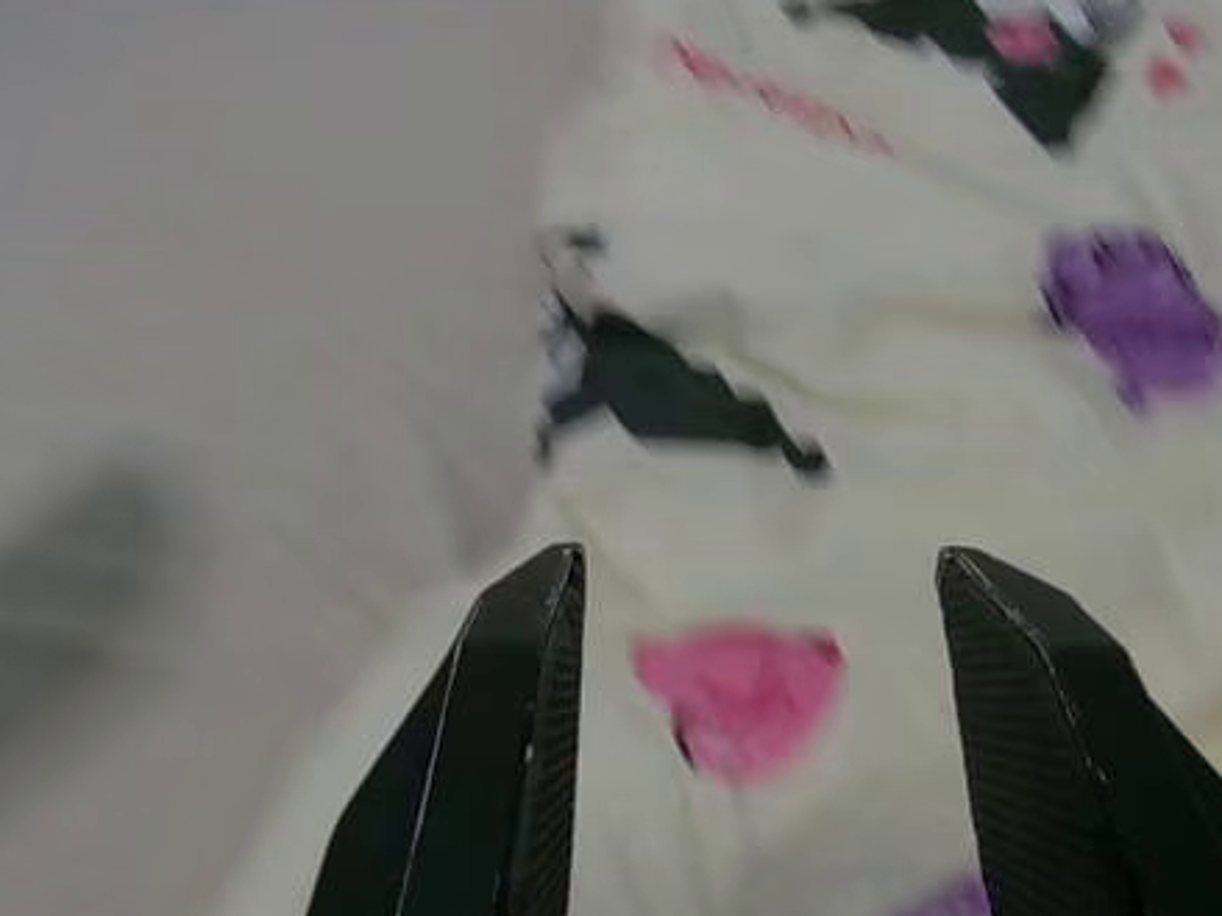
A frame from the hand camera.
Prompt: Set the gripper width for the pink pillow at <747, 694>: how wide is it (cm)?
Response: 5.4 cm

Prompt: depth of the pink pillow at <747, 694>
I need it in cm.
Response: 36.8 cm

